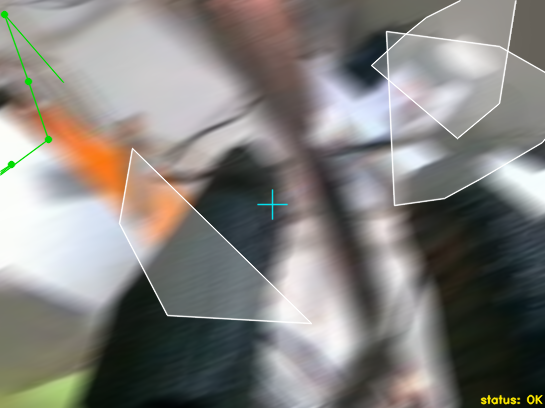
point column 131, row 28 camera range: 62cm
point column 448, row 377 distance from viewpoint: 8cm
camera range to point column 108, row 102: 61cm
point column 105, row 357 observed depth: 7cm
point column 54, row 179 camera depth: 28cm
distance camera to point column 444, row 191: 9cm
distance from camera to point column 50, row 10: 63cm
